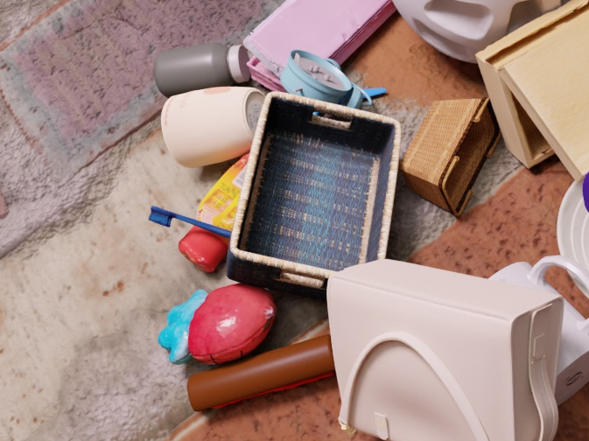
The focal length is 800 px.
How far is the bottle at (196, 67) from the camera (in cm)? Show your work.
Edges: (153, 75), (248, 57)
Real span ~ 11.7 cm
Apparent span = sqrt((248 - 153)**2 + (75 - 57)**2) = 97 px
Depth = focal length * real span / apparent span = 800 * 11.7 / 97 = 96.5 cm
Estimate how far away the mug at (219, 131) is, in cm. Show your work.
Edges: (160, 124), (257, 124)
Real span ~ 10.9 cm
Apparent span = 257 - 160 = 97 px
Depth = focal length * real span / apparent span = 800 * 10.9 / 97 = 89.9 cm
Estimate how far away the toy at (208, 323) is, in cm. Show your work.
Edges: (157, 336), (275, 315)
Real span ~ 11.7 cm
Apparent span = sqrt((275 - 157)**2 + (336 - 315)**2) = 120 px
Depth = focal length * real span / apparent span = 800 * 11.7 / 120 = 78.0 cm
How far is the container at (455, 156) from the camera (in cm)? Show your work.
Edges: (484, 97), (428, 201)
Real span ~ 12.0 cm
Apparent span = sqrt((484 - 428)**2 + (201 - 97)**2) = 118 px
Depth = focal length * real span / apparent span = 800 * 12.0 / 118 = 81.4 cm
